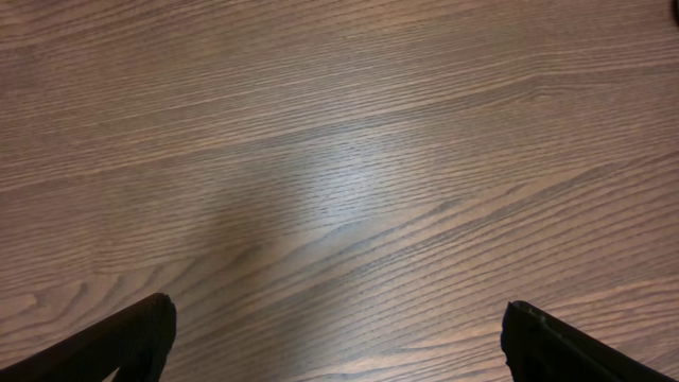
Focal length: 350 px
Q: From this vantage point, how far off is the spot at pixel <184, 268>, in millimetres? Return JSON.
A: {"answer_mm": 297}
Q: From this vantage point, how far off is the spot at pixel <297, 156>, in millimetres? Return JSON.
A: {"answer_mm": 315}
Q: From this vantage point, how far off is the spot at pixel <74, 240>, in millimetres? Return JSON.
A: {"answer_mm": 289}
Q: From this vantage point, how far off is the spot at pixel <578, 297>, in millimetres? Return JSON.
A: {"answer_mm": 335}
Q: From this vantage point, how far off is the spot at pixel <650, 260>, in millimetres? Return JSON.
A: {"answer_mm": 346}
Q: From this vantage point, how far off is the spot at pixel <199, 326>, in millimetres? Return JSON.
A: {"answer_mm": 295}
